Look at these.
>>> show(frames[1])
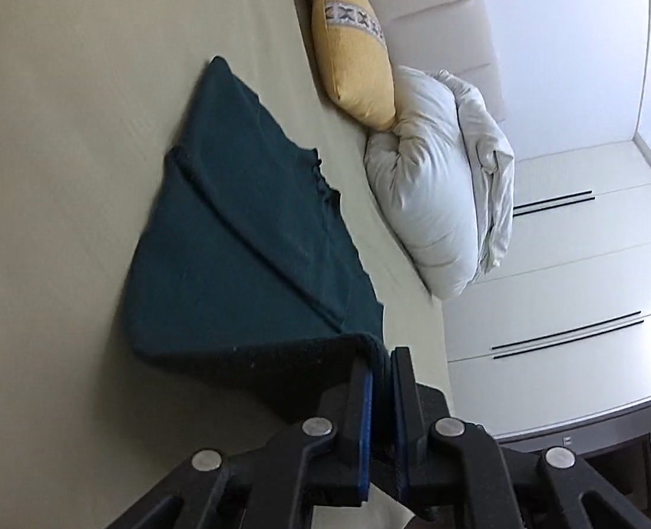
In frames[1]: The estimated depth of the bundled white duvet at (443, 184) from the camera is seventy-six centimetres.
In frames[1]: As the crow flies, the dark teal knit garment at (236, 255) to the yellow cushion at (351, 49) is forty-eight centimetres.
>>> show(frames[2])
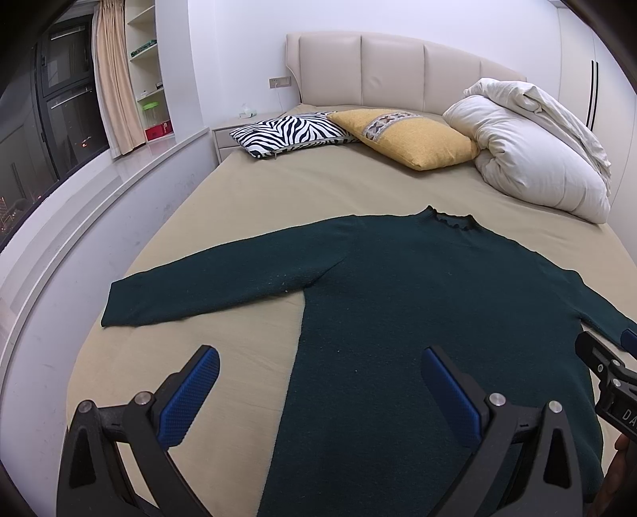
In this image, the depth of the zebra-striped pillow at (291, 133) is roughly sixty centimetres.
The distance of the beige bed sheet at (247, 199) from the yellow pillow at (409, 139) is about forty-one centimetres.
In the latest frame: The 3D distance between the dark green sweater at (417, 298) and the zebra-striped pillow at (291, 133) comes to fifty-seven centimetres.
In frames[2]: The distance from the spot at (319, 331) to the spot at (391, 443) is thirteen centimetres.
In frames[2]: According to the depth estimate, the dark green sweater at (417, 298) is twenty-seven centimetres from the camera.
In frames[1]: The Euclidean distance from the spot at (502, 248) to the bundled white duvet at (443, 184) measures thirty-eight centimetres.
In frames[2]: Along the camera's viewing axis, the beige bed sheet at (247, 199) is forty-six centimetres out.
